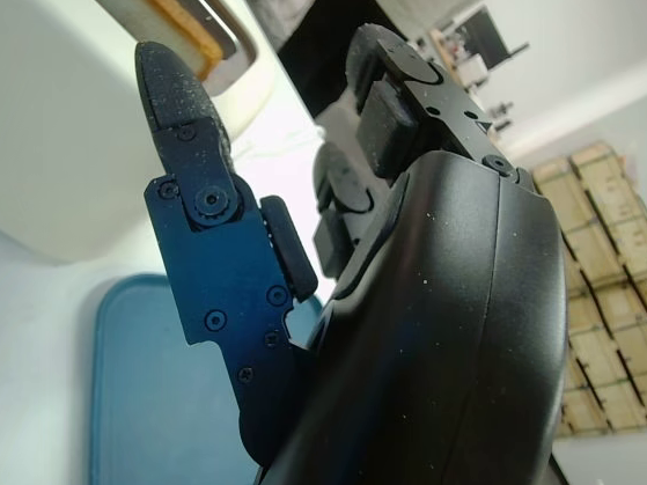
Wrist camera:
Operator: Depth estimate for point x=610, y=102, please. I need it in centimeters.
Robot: about 262cm
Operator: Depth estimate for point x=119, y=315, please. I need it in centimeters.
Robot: about 24cm
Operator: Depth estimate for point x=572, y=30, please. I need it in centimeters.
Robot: about 265cm
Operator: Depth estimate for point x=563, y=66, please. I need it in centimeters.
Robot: about 276cm
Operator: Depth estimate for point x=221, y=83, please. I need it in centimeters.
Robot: about 18cm
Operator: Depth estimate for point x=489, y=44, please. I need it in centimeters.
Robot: about 266cm
